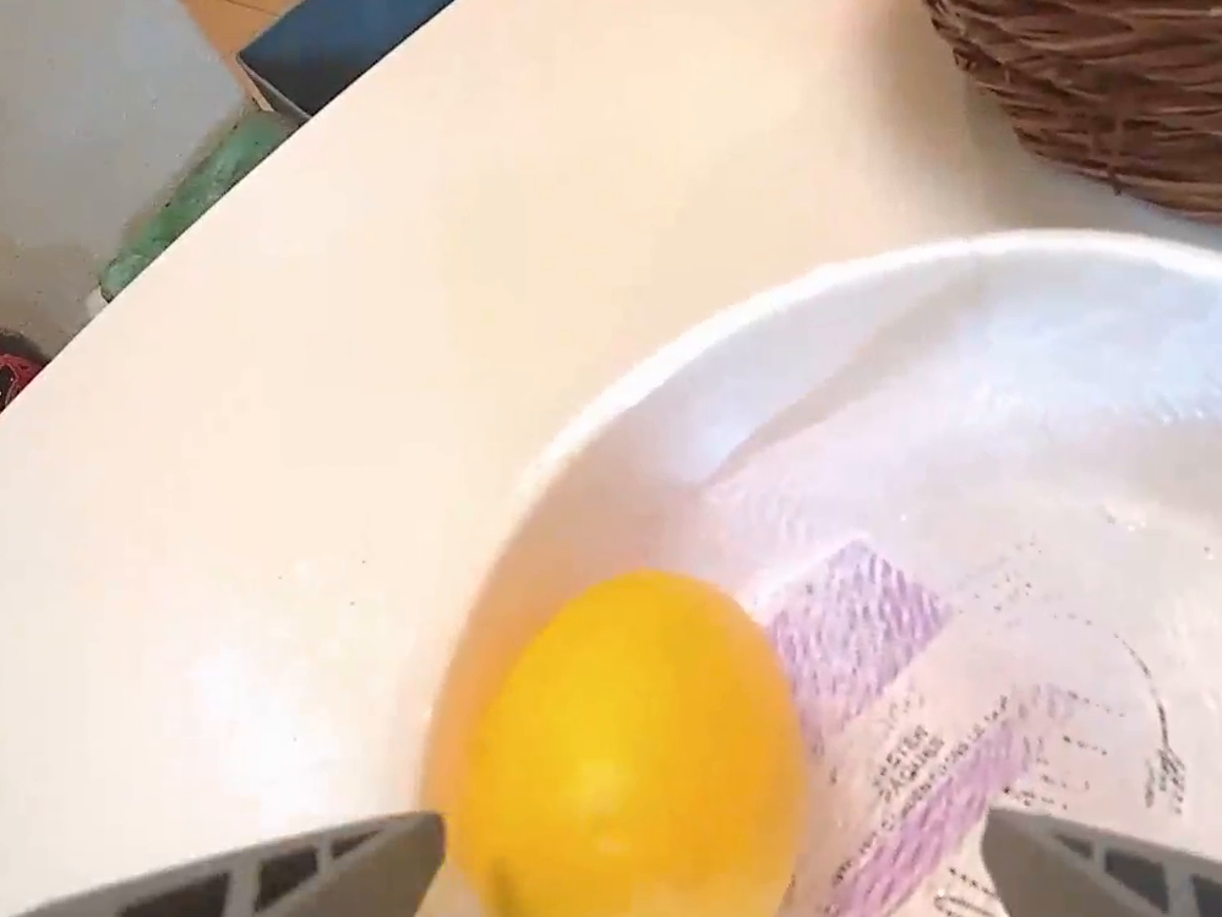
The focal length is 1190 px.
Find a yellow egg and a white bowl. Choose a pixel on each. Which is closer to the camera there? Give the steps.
Yellow egg: pixel (628, 808), depth ≈ 13.4 cm
White bowl: pixel (1140, 539), depth ≈ 16.6 cm
Depths: 13.4 < 16.6
Answer: yellow egg
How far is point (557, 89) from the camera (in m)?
0.31
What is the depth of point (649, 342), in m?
0.25
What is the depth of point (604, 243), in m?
0.27
